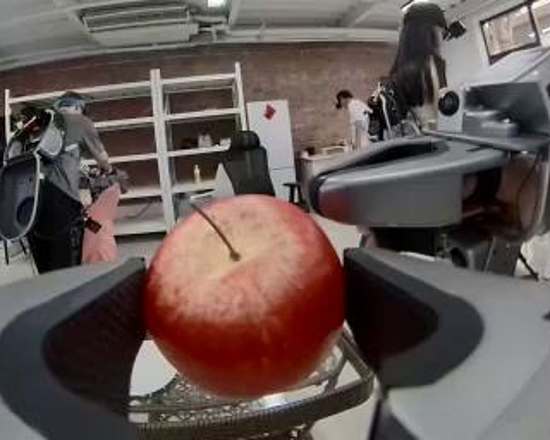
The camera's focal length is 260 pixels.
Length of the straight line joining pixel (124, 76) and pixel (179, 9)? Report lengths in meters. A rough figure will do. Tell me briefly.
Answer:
Around 1.1 m.
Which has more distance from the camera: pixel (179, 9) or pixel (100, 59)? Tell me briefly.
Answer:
I'd go with pixel (100, 59).
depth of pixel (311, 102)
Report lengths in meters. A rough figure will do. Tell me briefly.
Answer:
Depth: 3.0 m.
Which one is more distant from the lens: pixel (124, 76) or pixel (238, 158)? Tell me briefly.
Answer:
That's pixel (124, 76).
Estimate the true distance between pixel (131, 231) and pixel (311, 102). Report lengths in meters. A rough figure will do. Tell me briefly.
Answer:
2.6 m
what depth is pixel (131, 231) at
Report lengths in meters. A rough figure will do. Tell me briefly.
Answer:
I'd say 2.7 m.
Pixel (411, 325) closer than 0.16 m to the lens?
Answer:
Yes.
